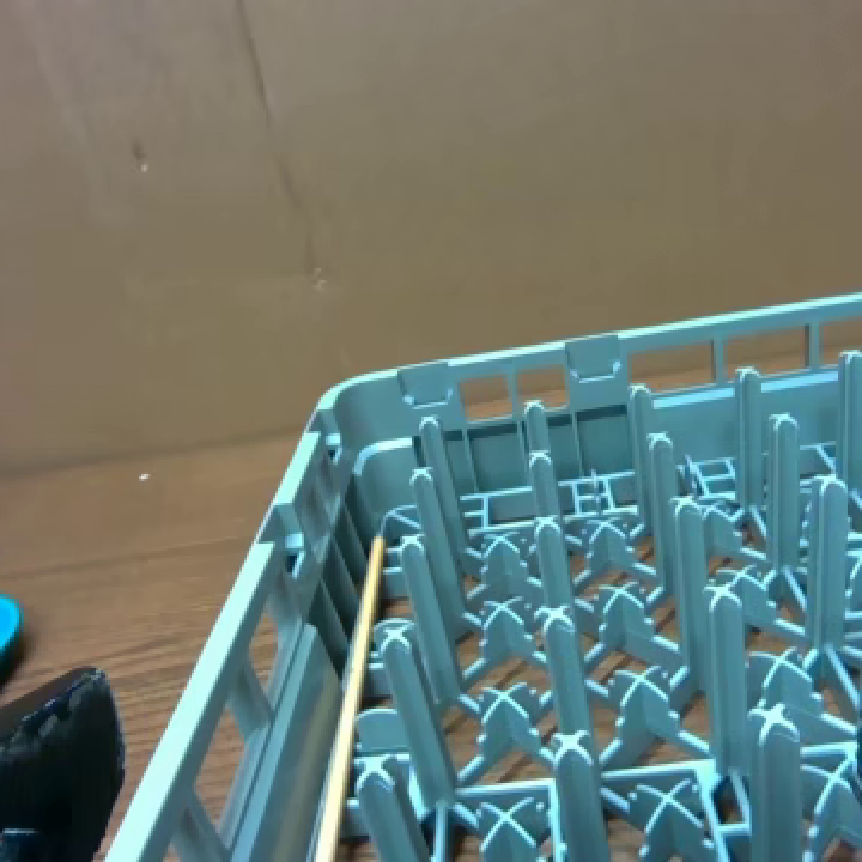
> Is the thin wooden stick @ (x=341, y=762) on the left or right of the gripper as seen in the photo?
left
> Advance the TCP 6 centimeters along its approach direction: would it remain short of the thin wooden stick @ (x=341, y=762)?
Yes
